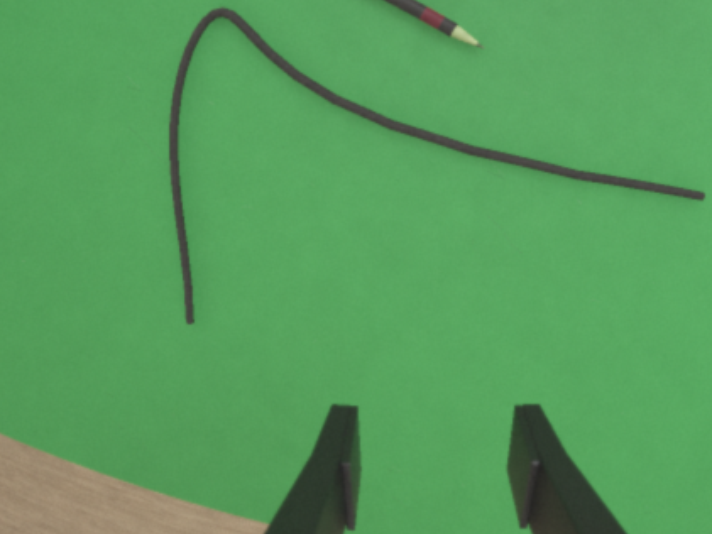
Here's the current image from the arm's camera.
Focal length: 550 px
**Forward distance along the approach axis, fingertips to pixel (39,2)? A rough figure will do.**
8 inches

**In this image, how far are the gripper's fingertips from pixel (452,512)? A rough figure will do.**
12 inches

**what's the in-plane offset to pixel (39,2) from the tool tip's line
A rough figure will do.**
Left 9 inches, up 6 inches

